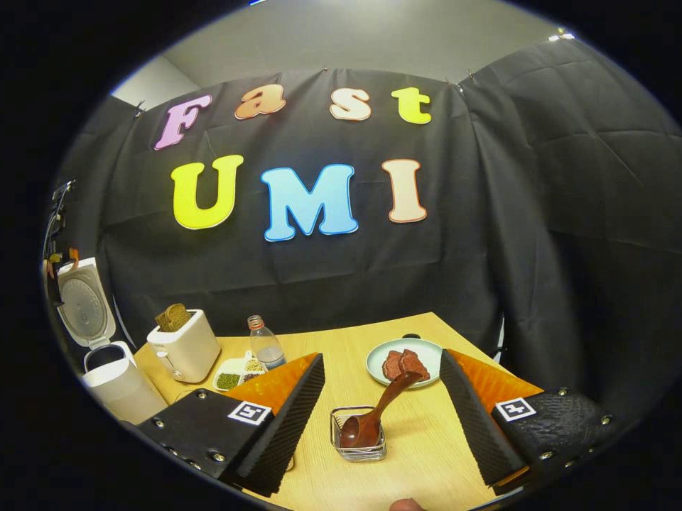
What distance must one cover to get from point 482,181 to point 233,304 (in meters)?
1.244

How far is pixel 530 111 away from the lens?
1.740 ft

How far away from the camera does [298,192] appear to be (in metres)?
0.839

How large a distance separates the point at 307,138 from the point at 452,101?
0.813 metres

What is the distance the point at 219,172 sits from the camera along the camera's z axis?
2.521ft

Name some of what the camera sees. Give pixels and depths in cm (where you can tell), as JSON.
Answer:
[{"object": "pale plate", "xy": [379, 358], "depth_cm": 53.1}, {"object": "small clear bottle", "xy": [266, 344]}, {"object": "brown wooden spoon", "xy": [379, 408]}, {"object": "white rice cooker", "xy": [119, 387]}, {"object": "white toaster", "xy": [183, 348]}, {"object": "wire chopstick holder", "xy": [364, 454]}]

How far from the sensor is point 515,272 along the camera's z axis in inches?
27.47

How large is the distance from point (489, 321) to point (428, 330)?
16.49 inches

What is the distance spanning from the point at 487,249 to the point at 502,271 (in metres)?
0.140

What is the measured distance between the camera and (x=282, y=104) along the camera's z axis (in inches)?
30.63

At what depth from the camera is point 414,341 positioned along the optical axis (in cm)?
56.1

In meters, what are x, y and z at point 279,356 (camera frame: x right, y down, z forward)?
(-0.137, 0.236, 0.426)

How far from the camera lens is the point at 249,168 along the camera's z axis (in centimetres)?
79.9

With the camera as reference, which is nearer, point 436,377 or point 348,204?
point 436,377

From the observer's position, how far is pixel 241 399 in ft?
0.257

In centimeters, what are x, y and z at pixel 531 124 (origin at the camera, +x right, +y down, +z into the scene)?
(77.0, -66.1, 55.3)

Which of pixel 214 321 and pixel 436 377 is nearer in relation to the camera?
pixel 436 377

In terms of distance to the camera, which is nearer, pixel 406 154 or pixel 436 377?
pixel 436 377
